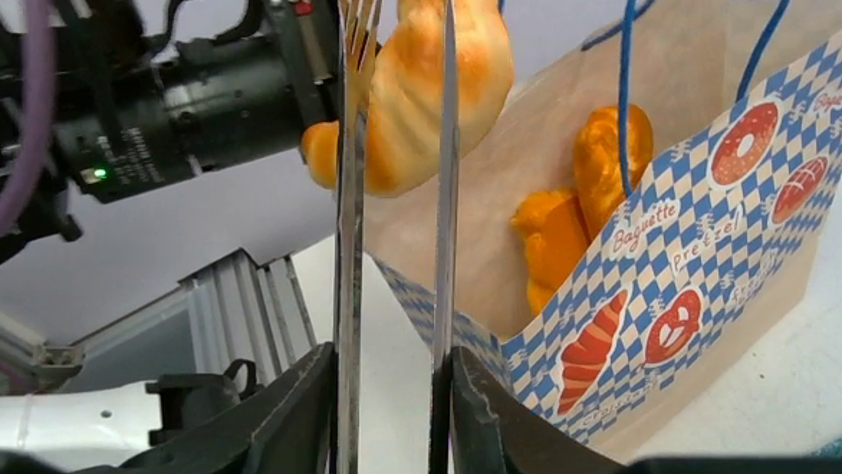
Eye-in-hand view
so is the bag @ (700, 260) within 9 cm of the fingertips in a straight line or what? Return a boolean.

false

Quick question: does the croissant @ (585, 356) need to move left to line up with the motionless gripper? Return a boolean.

true

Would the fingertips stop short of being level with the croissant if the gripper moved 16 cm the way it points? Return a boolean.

false

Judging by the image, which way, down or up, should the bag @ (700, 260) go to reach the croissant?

down

